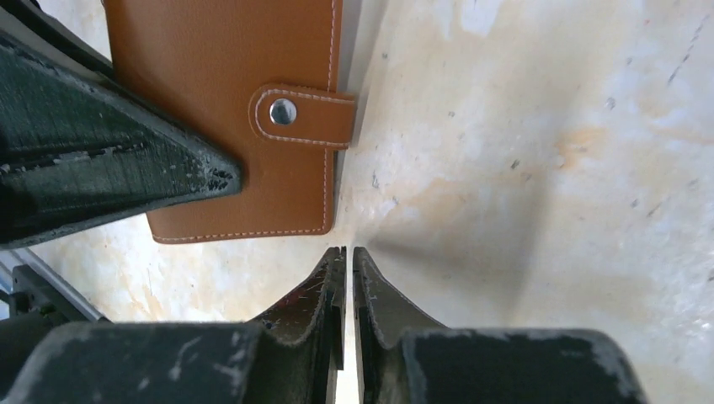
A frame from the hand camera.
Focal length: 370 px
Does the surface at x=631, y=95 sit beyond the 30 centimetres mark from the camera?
no
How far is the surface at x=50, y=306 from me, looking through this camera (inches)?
Somewhere near 12.6 inches.
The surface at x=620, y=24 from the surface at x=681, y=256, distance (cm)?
Somewhere around 6.9 centimetres.
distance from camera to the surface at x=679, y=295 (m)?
That's 0.104 metres.
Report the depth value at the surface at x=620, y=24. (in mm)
That's 104 millimetres.
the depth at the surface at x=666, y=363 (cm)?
Somewhere near 10.8 centimetres.
